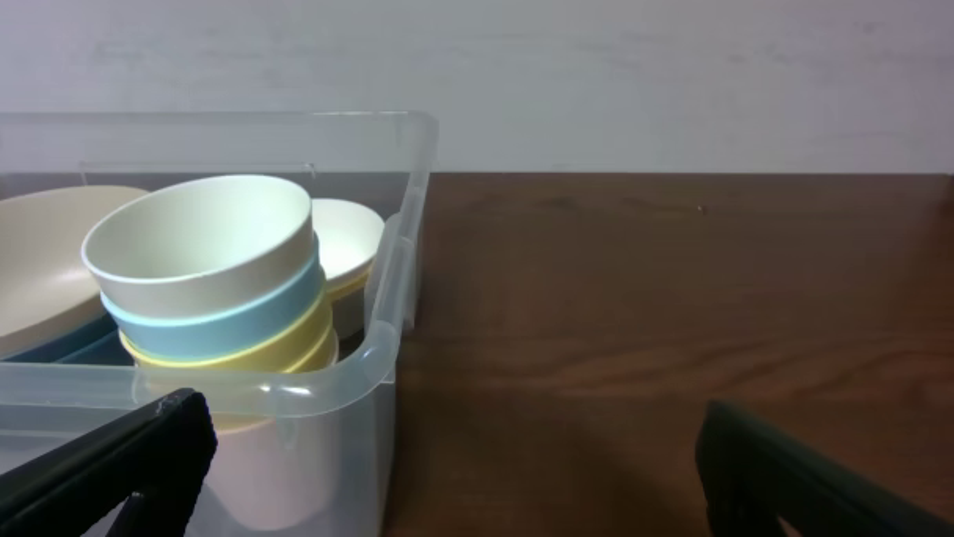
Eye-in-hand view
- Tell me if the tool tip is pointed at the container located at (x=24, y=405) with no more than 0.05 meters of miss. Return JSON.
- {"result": false}
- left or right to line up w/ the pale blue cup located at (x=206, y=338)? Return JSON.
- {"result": "left"}
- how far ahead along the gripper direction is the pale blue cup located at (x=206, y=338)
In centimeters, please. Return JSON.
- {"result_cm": 6.4}
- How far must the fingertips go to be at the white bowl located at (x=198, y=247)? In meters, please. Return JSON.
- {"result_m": 0.140}
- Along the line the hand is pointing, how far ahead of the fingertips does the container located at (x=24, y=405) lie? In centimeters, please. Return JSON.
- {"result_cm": 3.7}
